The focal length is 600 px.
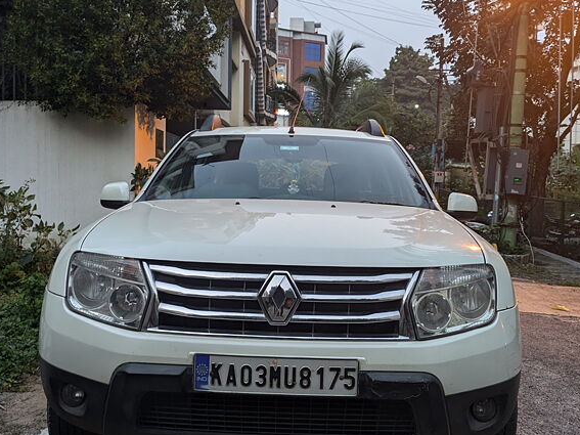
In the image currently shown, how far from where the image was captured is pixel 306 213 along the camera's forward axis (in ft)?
9.15

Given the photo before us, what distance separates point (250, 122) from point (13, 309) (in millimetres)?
20423

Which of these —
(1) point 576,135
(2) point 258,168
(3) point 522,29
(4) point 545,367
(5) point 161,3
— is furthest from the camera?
(1) point 576,135

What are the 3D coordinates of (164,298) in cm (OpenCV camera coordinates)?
(-46, 30, 220)

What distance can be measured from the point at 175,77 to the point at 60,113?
1.61 metres

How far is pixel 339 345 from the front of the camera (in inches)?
84.0

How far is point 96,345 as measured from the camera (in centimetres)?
216

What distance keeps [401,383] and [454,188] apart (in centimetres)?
2462

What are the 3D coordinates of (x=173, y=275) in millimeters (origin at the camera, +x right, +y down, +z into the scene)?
(-428, 214, 2207)

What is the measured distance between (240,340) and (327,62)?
68.9ft

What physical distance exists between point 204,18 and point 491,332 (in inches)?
274

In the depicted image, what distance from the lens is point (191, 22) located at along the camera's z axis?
26.4 feet

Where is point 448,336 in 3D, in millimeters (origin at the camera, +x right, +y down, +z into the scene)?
(584, 437, 2204)

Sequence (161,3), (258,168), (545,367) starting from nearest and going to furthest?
(258,168)
(545,367)
(161,3)

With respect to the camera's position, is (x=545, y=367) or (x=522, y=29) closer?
(x=545, y=367)

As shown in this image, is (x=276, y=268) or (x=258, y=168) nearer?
(x=276, y=268)

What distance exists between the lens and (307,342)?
84.2 inches

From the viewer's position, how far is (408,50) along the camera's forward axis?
7344 centimetres

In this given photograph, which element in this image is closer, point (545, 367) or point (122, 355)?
point (122, 355)

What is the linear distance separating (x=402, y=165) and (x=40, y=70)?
207 inches

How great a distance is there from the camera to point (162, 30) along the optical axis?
7.69m

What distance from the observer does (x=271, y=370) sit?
6.90ft

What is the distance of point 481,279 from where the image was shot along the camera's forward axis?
7.63 ft
